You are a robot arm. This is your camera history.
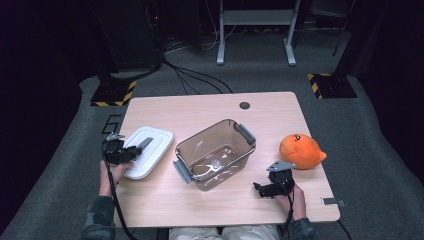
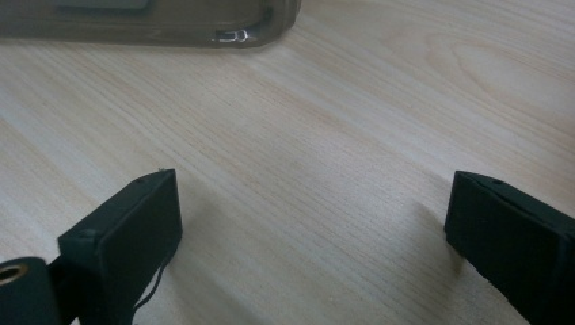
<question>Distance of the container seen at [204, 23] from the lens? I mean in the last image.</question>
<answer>approximately 5.7 inches</answer>
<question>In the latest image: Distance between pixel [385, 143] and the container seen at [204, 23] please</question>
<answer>approximately 4.1 inches</answer>
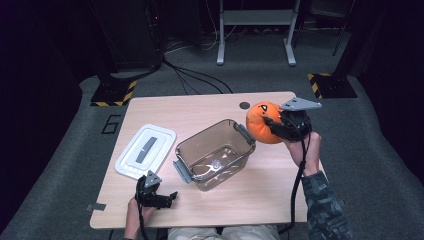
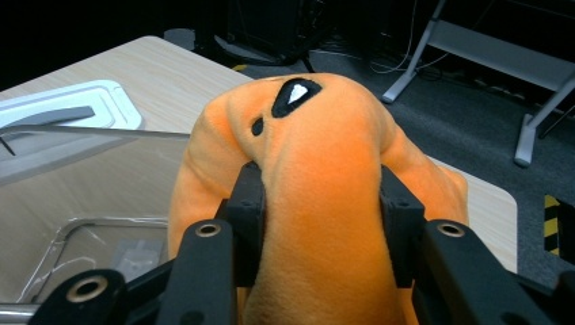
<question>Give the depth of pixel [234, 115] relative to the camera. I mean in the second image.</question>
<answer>approximately 4.8 inches</answer>
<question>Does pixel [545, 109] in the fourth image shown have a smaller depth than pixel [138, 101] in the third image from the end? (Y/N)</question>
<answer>N</answer>
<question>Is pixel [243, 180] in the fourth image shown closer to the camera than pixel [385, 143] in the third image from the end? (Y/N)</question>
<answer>Y</answer>
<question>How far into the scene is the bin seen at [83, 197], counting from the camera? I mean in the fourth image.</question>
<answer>approximately 13.3 inches</answer>
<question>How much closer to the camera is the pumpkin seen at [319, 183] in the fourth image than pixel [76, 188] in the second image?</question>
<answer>1.3 inches</answer>
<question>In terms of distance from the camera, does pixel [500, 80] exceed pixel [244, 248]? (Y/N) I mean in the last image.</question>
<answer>Y</answer>
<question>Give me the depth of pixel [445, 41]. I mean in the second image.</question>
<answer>approximately 5.7 inches</answer>
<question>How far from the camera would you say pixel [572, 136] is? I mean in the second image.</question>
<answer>approximately 4.7 inches</answer>
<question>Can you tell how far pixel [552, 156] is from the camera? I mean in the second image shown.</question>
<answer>approximately 4.5 inches</answer>
